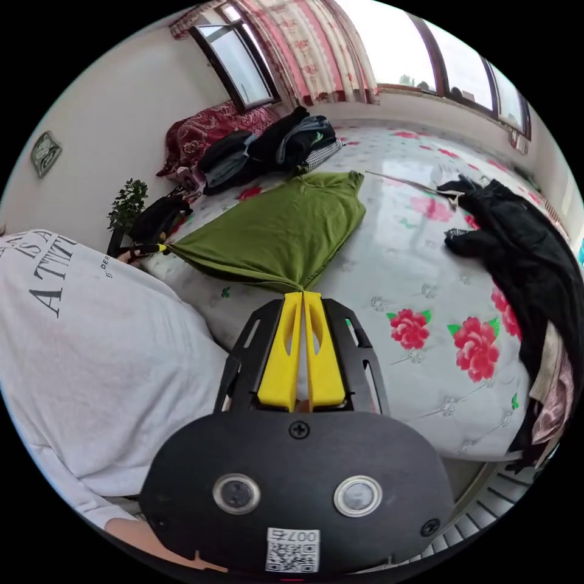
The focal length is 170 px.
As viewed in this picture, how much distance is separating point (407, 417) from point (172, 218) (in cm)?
144.7

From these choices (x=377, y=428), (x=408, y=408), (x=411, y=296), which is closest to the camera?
(x=377, y=428)

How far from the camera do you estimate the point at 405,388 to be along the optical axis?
26.1 centimetres

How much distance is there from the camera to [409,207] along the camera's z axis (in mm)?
459

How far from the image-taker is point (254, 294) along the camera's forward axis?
46.3cm

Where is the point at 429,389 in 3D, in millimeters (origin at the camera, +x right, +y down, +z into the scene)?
(266, 179, 242)

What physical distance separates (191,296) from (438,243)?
823mm

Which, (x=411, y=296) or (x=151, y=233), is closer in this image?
(x=411, y=296)

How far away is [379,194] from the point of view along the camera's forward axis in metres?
0.524

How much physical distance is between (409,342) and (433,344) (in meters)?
0.057

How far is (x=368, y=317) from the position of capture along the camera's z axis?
34.9 cm

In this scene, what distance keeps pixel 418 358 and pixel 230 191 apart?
1.234 m

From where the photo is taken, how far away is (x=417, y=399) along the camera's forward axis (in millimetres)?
242

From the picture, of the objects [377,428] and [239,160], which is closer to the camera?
[377,428]

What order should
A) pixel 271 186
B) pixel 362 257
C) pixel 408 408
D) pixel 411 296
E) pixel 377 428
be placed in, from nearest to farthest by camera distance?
pixel 377 428 → pixel 408 408 → pixel 411 296 → pixel 362 257 → pixel 271 186

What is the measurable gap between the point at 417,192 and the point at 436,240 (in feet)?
0.897

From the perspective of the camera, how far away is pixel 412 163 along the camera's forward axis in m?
0.590

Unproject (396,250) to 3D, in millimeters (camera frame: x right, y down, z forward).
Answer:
(278, -129, 402)

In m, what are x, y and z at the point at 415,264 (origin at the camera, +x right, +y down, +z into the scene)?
(0.313, -0.087, 0.369)

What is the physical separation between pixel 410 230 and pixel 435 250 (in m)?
0.096

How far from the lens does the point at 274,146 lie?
644 millimetres

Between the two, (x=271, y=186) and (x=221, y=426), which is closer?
(x=221, y=426)

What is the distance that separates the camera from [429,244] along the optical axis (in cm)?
37.9
